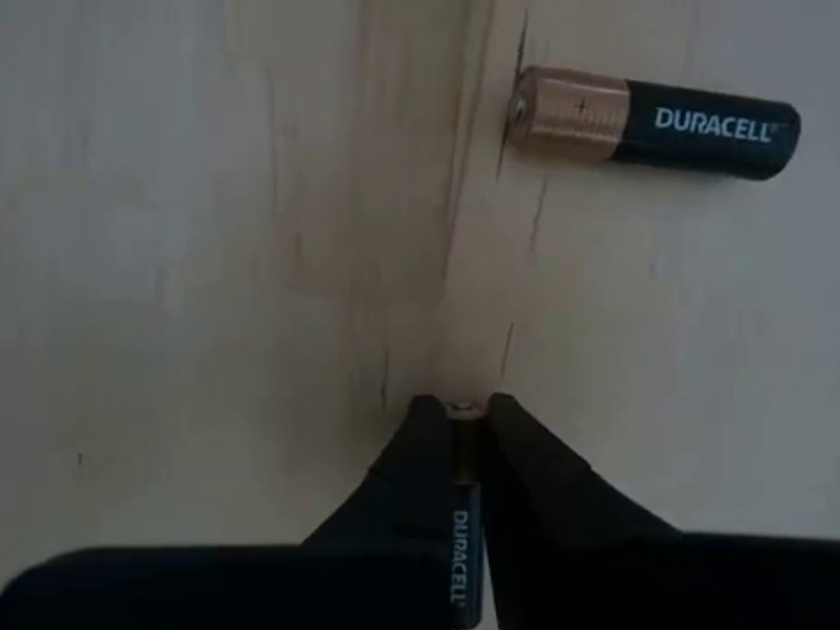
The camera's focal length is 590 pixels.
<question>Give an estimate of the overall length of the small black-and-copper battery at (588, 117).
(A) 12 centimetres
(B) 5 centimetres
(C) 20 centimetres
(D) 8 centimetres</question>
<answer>(B) 5 centimetres</answer>
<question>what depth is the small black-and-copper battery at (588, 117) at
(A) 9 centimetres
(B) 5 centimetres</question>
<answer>(A) 9 centimetres</answer>
